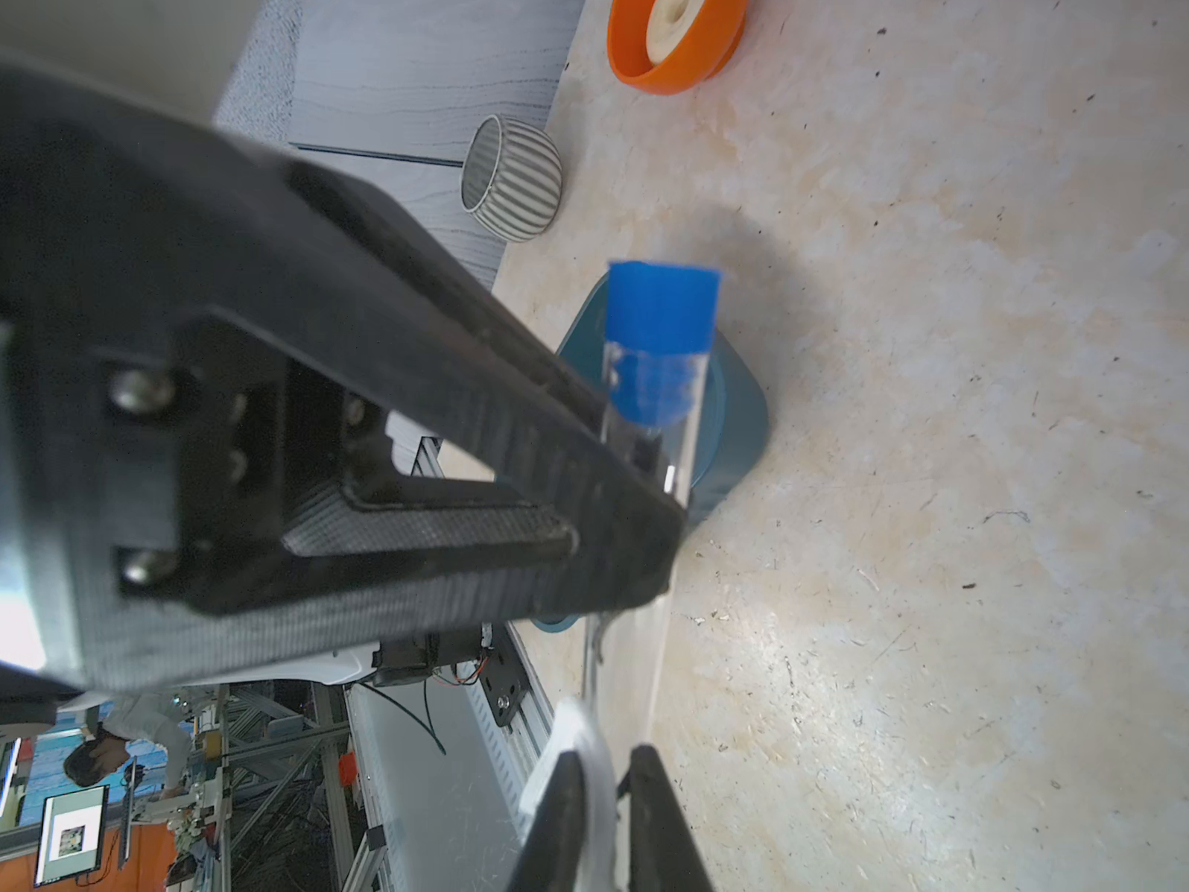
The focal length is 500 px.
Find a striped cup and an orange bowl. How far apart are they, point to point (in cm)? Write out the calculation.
Striped cup: pixel (511, 179), depth ≈ 45.2 cm
Orange bowl: pixel (705, 48), depth ≈ 31.8 cm
Gap in the image plane ≈ 14.9 cm
Depth gap = 45.2 − 31.8 = 13.4 cm
Distance = √(gap in the image plane² + depth gap²) = √(14.9² + 13.4²) = 20.0 cm
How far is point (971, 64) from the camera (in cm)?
24.2
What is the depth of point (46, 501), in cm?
4.8
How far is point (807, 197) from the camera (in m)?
0.30
